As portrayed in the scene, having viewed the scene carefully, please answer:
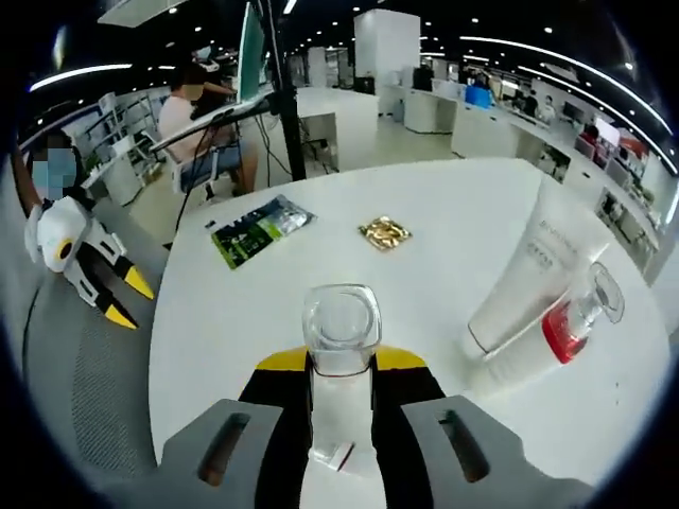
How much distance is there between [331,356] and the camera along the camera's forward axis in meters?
0.079

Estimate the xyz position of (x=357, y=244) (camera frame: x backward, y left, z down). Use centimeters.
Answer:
(-31.8, -2.2, -0.8)

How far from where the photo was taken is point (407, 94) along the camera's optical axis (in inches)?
111.53

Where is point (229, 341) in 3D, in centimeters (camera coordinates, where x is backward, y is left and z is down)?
(-21.4, 12.5, 10.3)

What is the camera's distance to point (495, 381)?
12.9 centimetres

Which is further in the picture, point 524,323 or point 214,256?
point 214,256

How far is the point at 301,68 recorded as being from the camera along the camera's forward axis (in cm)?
372.7

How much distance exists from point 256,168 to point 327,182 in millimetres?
1253

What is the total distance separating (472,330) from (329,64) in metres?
5.509

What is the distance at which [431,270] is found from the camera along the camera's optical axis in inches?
10.94

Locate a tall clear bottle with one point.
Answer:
[341,323]

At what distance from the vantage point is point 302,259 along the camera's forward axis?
0.301 metres

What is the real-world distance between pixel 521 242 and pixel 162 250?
1.637 ft

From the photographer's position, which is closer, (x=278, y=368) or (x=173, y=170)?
(x=278, y=368)

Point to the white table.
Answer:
(318,265)

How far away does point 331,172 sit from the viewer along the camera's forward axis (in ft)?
6.382

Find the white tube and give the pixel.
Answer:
[530, 281]

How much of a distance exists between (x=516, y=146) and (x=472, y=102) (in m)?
0.781

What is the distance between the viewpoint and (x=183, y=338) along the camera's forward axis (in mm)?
210

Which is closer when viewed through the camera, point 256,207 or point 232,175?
point 256,207
